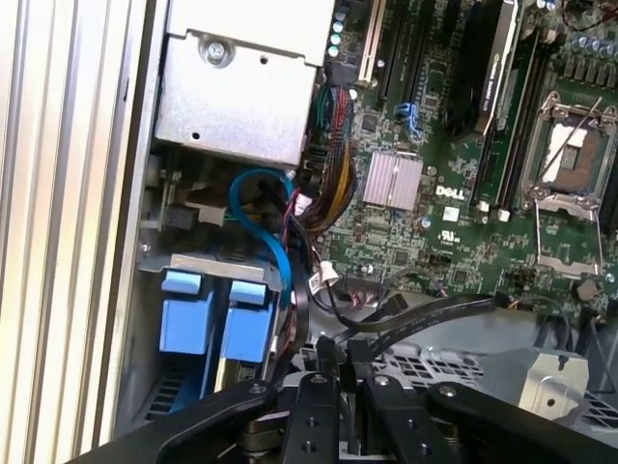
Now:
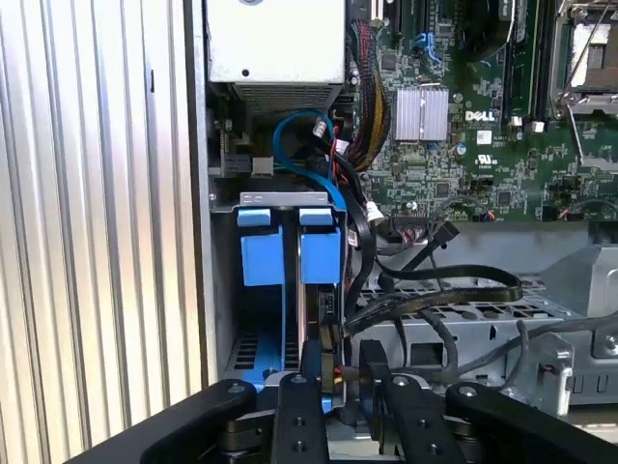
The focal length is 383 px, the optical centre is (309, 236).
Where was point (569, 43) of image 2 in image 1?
[546, 140]
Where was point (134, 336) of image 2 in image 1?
[56, 351]
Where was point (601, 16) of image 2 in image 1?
[580, 121]
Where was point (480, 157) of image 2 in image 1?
[444, 232]
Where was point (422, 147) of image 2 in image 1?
[388, 212]
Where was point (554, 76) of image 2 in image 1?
[528, 168]
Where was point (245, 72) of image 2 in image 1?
[196, 135]
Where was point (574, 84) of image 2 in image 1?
[545, 179]
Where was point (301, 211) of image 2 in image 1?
[234, 283]
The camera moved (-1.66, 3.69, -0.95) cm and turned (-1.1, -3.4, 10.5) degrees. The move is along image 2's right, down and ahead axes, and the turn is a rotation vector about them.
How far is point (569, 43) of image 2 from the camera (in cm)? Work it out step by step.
Same point in image 1: (546, 140)
Lens distortion: small
Without the rotation = (546, 140) rotated by (1.1, 3.4, -10.5) degrees = (557, 83)
Shift in y = 83 - 43 = 40 px
Pixels from centre = 83 - 236 = -153 px
Depth = (focal length * move down - pixels from centre * move ahead) / shift = (383 * 3.69 - (-153) * (-0.95)) / 40 = (1413.27 - 145.35) / 40 = 1267.92 / 40 = 31.7 cm
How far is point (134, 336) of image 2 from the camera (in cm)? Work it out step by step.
Same point in image 1: (56, 351)
Lens distortion: small
Without the rotation = (56, 351) rotated by (1.1, 3.4, -10.5) degrees = (112, 380)
Shift in y = 380 - 336 = 44 px
Pixels from centre = 380 - 236 = 144 px
Depth = (focal length * move down - pixels from centre * move ahead) / shift = (383 * 3.69 - 144 * (-0.95)) / 44 = (1413.27 - (-136.8)) / 44 = 1550.07 / 44 = 35.2 cm
